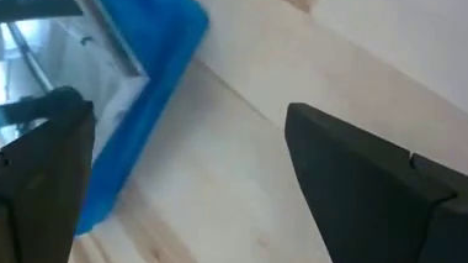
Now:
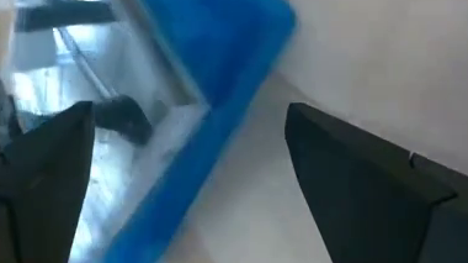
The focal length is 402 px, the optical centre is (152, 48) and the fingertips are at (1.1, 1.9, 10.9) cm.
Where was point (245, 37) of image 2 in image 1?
[174, 32]
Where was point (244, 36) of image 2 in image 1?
[173, 32]
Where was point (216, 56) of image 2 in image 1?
[155, 44]
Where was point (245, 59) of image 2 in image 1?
[175, 48]
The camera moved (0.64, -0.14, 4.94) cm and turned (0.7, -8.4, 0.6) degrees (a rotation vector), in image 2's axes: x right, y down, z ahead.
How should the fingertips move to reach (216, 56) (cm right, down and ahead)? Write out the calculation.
Same point in image 1: (155, 44)
Lens distortion: small
Corrected for the turn = (155, 44) rotated by (-0.7, 8.4, -0.6) degrees = (214, 49)
Shift in y = 49 - 56 = -7 px, too small to triangulate
Depth ≈ 11.5 cm
Right of the camera = (x - centre x) × depth / focal length = (216 - 152) × 11.5 / 402 = 1.8 cm
Down from the camera = (y - centre y) × depth / focal length = (56 - 48) × 11.5 / 402 = 0.2 cm
From the fingertips = (right, down, depth) - fingertips = (1.8, 0.2, 11.5) - (1.1, 1.9, 10.9) = (0.7, -1.7, 0.6) cm
If I closed now, would that point be between the fingertips? maybe
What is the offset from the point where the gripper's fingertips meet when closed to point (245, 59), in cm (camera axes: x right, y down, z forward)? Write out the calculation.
Same point in image 1: (175, 48)
Lens distortion: small, but the shift is too small to rely on once the turn is undone
Depth ≈ 12.2 cm
Right of the camera = (x - centre x) × depth / focal length = (245 - 152) × 12.2 / 402 = 2.8 cm
Down from the camera = (y - centre y) × depth / focal length = (59 - 48) × 12.2 / 402 = 0.3 cm
From the fingertips = (right, down, depth) - fingertips = (2.8, 0.3, 12.2) - (1.1, 1.9, 10.9) = (1.7, -1.6, 1.3) cm
If I closed now, would that point be between the fingertips? no
